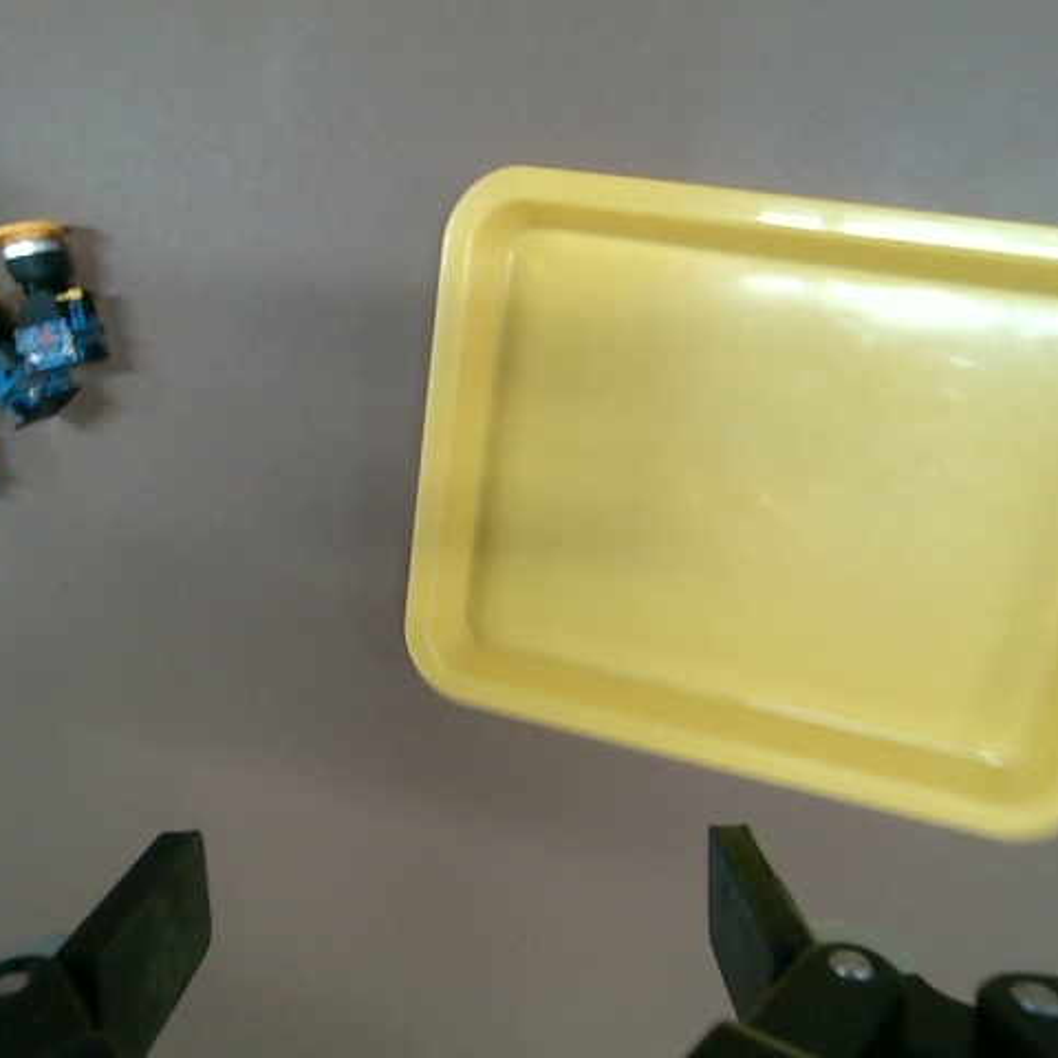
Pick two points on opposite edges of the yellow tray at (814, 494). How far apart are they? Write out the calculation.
Real span ~ 26.4 cm
Opposite edges: (780, 781), (847, 205)
Apparent span = sqrt((847 - 780)**2 + (781 - 205)**2) = 580 px
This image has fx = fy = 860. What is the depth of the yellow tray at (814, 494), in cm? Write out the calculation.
Distance = focal length * real span / apparent span = 860 * 26.4 / 580 = 39.1 cm
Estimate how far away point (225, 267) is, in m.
0.454
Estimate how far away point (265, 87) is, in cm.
42.1
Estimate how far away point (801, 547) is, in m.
0.408
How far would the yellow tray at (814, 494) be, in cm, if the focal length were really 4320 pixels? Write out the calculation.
Distance = focal length * real span / apparent span = 4320 * 26.4 / 580 = 196.6 cm
